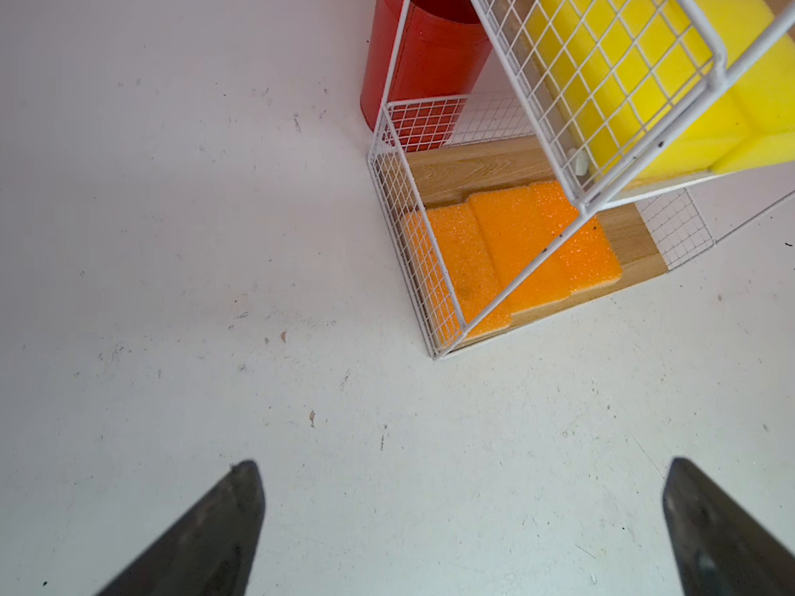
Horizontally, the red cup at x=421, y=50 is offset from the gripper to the left.
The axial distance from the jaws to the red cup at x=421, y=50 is 32.9 centimeters.
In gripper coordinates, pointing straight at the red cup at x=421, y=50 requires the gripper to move up.
